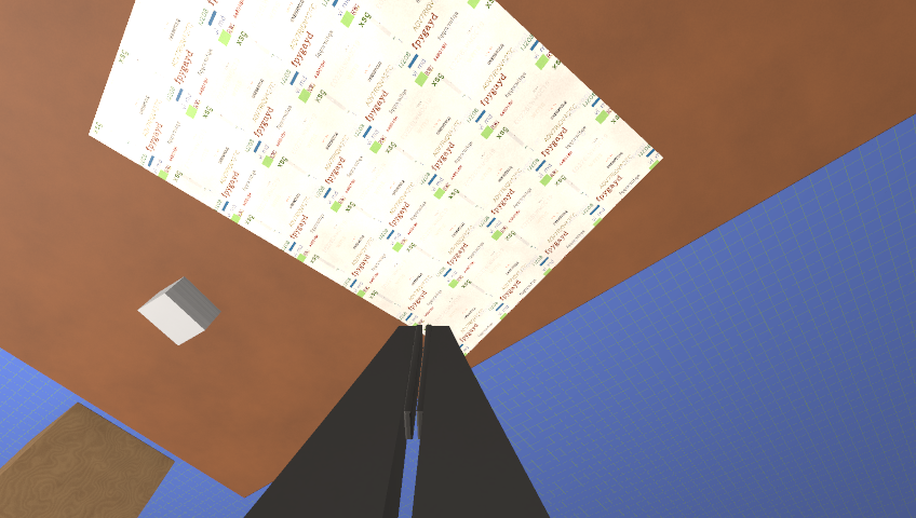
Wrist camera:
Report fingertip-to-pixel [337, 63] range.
19.9 centimetres.
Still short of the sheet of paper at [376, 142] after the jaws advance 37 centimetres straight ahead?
No.
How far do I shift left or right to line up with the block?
18.6 centimetres left.
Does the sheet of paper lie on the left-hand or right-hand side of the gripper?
Left.
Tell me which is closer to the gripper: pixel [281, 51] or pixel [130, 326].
Pixel [281, 51].
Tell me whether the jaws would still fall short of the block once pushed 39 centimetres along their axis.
No.
